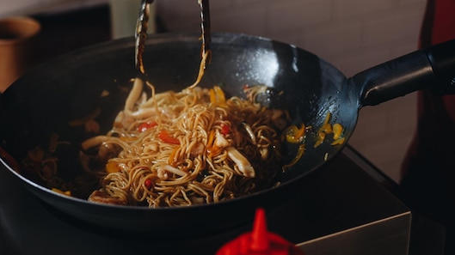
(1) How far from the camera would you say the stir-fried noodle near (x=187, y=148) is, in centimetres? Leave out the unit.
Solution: 115.3
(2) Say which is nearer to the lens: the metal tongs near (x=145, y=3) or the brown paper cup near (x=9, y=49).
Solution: metal tongs
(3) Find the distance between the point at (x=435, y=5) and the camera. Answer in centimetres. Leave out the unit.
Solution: 133.7
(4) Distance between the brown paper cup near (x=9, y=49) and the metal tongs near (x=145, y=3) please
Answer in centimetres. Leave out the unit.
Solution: 32.8
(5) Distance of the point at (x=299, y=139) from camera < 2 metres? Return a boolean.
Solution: true
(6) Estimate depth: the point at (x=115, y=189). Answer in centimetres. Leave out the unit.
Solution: 110.8
